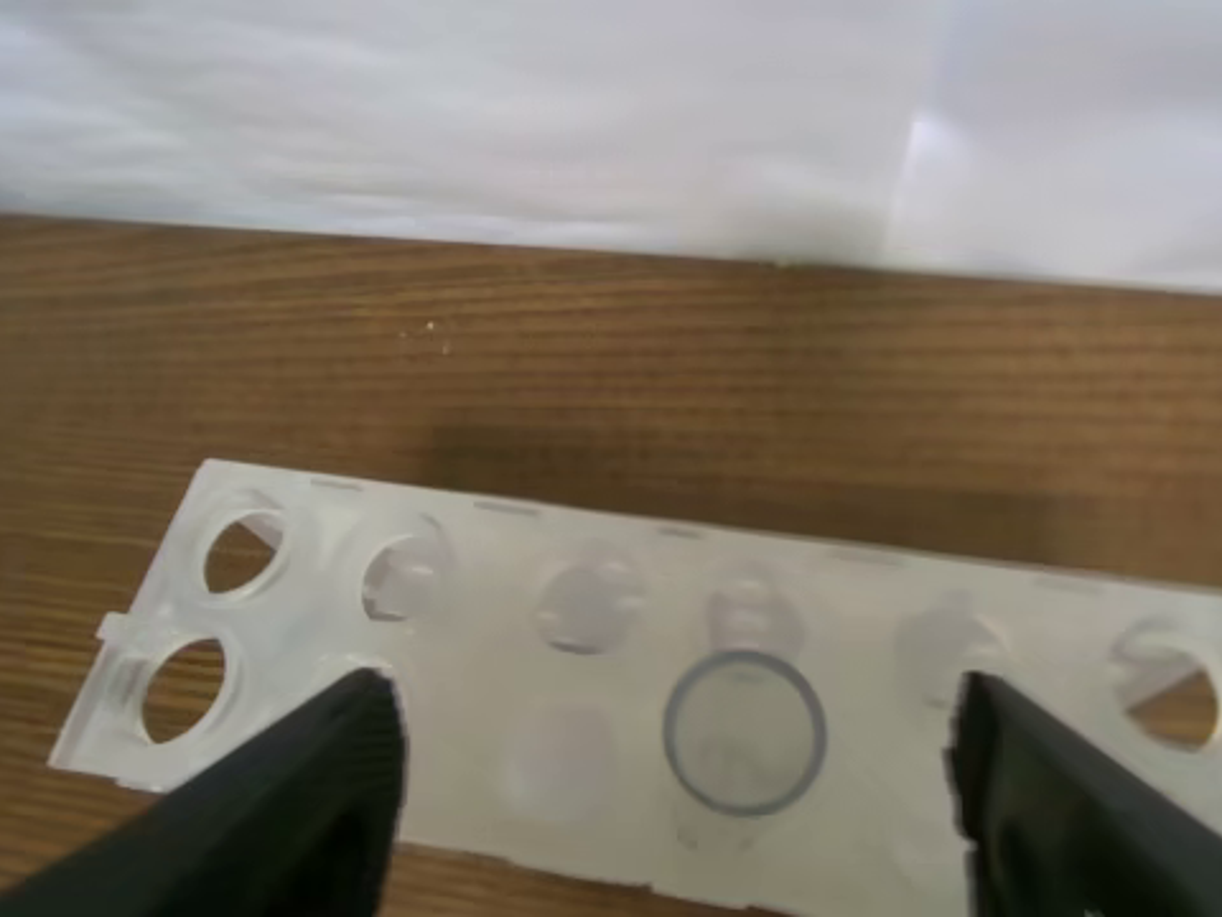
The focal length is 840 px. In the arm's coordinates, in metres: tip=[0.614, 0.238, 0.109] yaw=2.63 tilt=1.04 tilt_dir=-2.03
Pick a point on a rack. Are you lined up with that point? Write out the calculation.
Rack: pixel (500, 739)
Spot straight below the gripper: (690, 771)
Gap right in the image ≈ -0.028 m
Gap up in the image ≈ 0.004 m
Image right, in the arm's axes = (cos(yaw), sin(yaw)) = (cos(2.63), sin(2.63)) = (-0.872, 0.490)
Image up, in the arm's axes = (-sin(yaw), cos(yaw)) = (-0.490, -0.872)
Move = gap right · image right + gap up · image up = -0.028 · (-0.872, 0.490) + 0.004 · (-0.490, -0.872) = (0.022, -0.017) m
New position = tip + move = (0.614, 0.238) + (0.022, -0.017) = (0.636, 0.221) m
Distance to move = √(0.022² + (-0.017)²) = 0.028 m
Lined up (within 0.02 m)? 0.028 ≥ 0.02, so no
